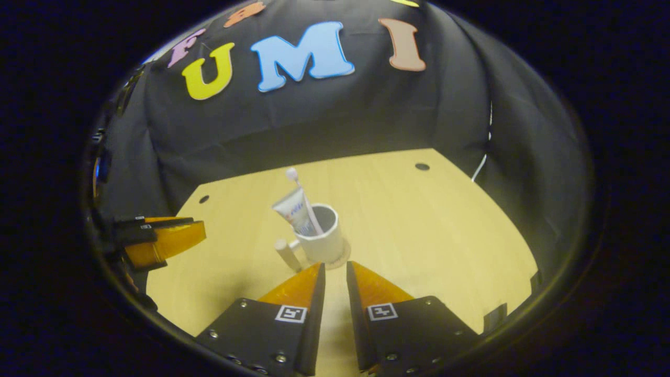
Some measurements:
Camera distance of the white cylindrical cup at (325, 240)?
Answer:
Estimated at 0.226 m.
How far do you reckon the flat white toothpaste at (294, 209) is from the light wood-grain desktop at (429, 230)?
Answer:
About 0.273 m.
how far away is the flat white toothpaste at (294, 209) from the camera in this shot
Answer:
I'd estimate 0.189 m.
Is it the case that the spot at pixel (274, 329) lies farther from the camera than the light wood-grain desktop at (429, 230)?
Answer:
no
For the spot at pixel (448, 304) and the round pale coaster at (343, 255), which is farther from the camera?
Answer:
The round pale coaster at (343, 255), I'd say.
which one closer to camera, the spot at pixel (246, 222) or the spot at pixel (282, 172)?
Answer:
The spot at pixel (246, 222) is closest.
